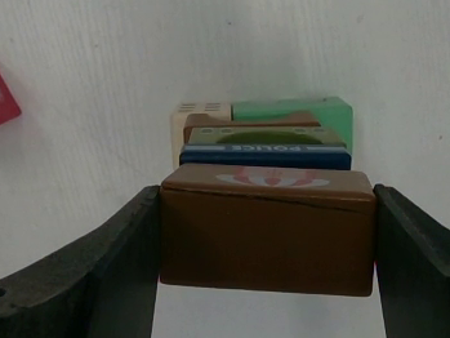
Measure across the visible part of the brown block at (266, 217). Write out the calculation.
Real size ≈ 3.3 cm
Edge pixels: (263, 289), (269, 168)
Size in pixels = sqrt((269 - 263)^2 + (289 - 168)^2) = 121 px
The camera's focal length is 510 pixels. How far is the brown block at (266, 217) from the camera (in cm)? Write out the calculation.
Depth = focal length * real size / size in pixels = 510 * 3.3 / 121 = 13.9 cm
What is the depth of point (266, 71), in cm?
27.1
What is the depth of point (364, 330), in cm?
30.9
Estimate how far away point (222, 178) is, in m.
0.138
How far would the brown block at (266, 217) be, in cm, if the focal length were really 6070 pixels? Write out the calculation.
Depth = focal length * real size / size in pixels = 6070 * 3.3 / 121 = 165.5 cm
